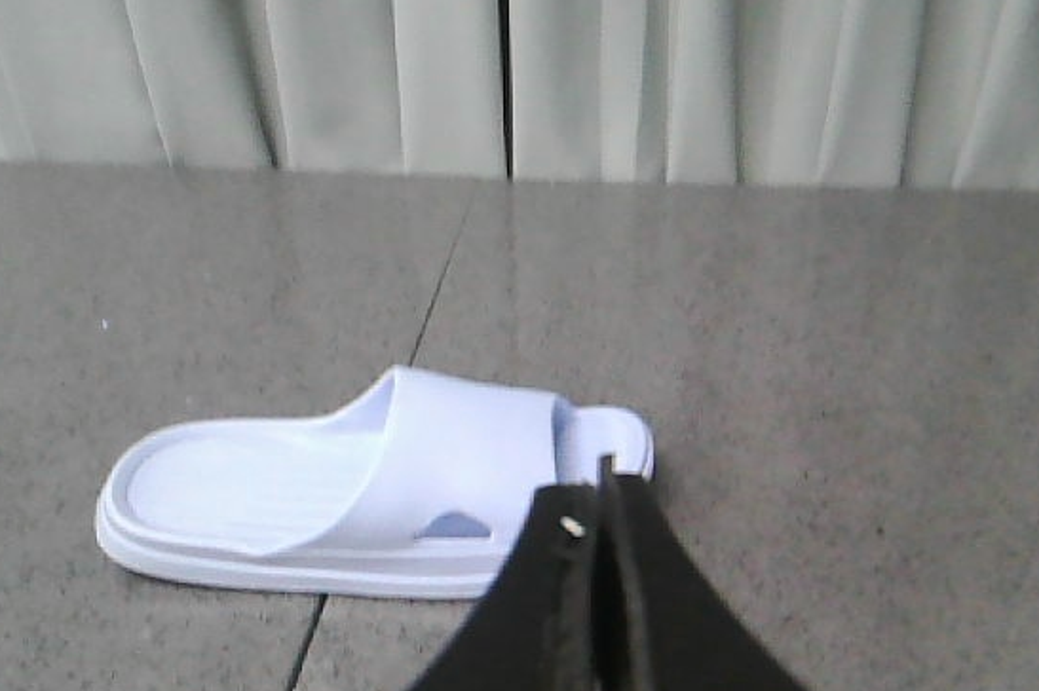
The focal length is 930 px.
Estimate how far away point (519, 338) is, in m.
0.56
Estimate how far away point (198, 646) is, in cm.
36.4
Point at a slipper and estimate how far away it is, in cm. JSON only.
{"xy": [394, 494], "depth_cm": 37.2}
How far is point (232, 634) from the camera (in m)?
0.37
